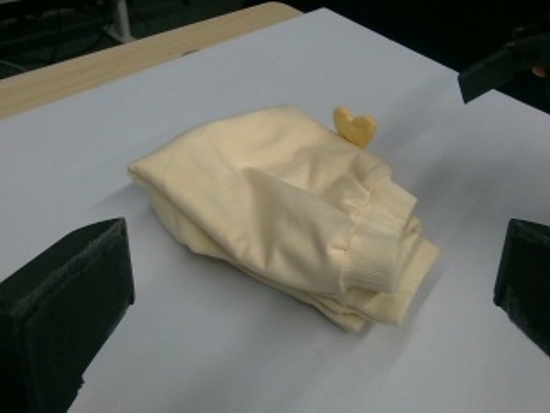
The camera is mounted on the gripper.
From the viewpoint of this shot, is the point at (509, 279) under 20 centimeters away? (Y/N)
Y
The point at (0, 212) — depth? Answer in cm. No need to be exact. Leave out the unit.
27
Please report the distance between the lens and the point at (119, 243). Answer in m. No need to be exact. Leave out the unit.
0.08
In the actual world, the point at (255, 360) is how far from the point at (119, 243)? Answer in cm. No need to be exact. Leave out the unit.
17
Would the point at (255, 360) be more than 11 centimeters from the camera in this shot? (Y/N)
Y
